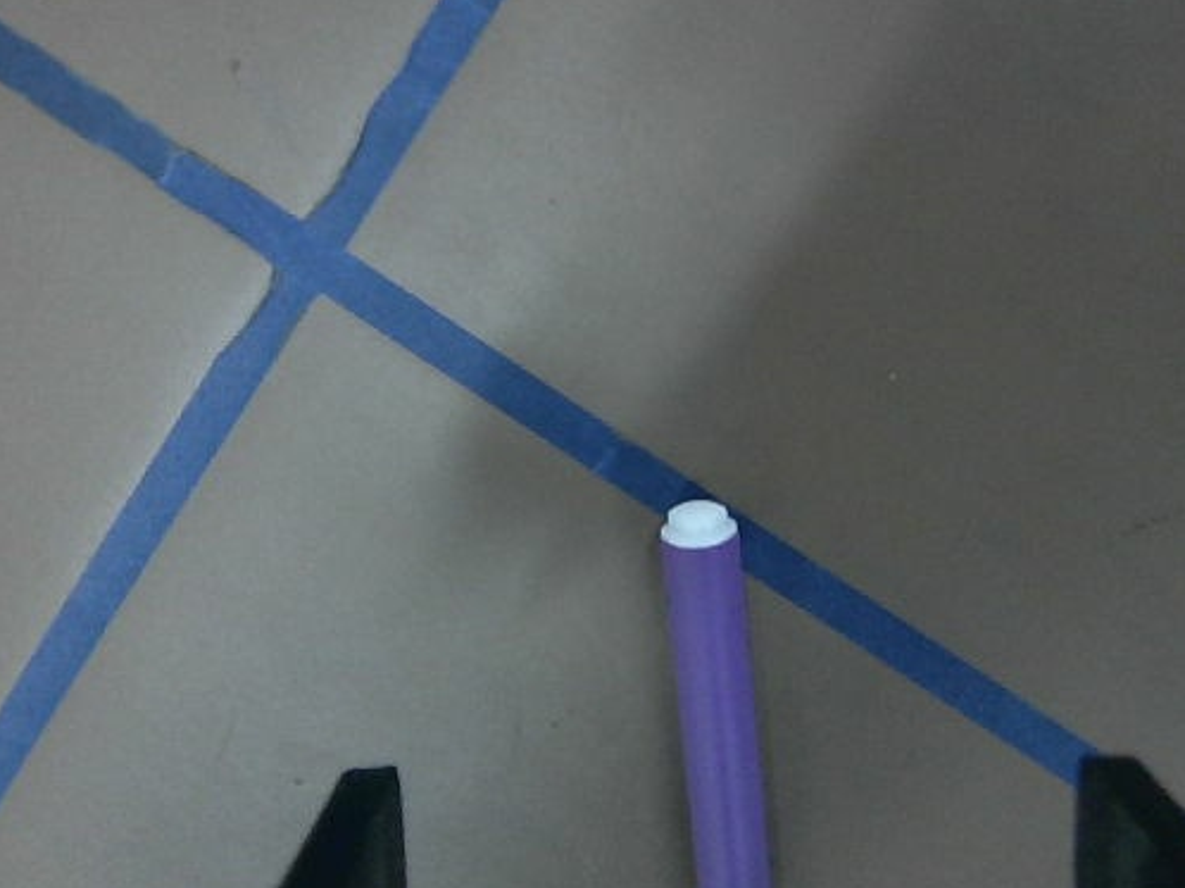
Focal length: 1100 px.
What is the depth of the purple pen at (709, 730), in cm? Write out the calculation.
True size ≈ 1.5 cm
Edge pixels: (684, 733), (755, 726)
Apparent size = √((755 − 684)² + (733 − 726)²) = 71 px
Depth = focal length × true size / apparent size = 1100 × 1.5 / 71 = 23.2 cm
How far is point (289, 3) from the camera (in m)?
0.208
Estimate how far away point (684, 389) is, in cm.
22.2
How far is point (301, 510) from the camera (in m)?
0.227
